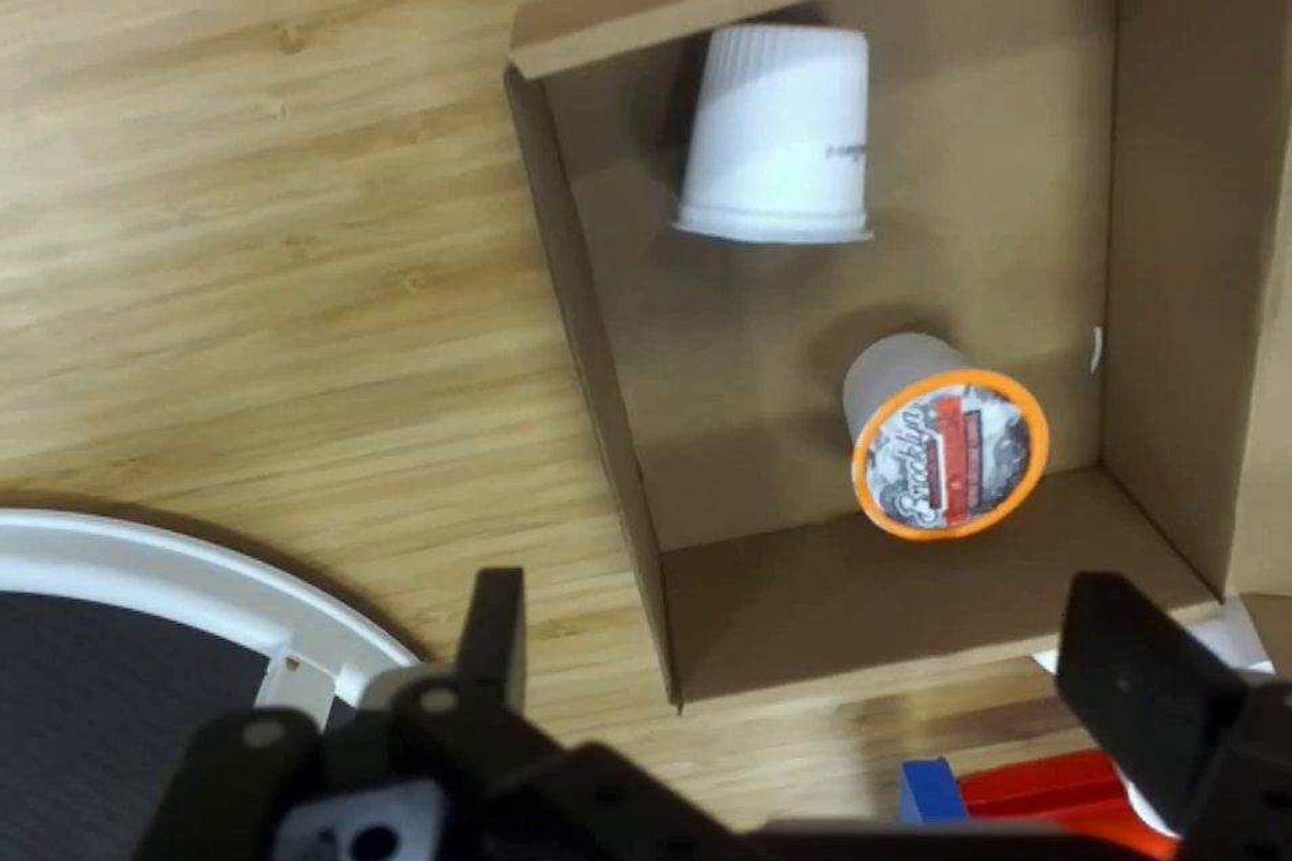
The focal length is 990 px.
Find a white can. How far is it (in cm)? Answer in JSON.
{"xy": [778, 135], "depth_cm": 21.4}
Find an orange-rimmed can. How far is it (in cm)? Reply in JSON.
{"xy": [946, 454], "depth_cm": 25.7}
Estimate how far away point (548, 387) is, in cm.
29.6
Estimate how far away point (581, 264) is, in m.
0.255
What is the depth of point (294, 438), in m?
0.302
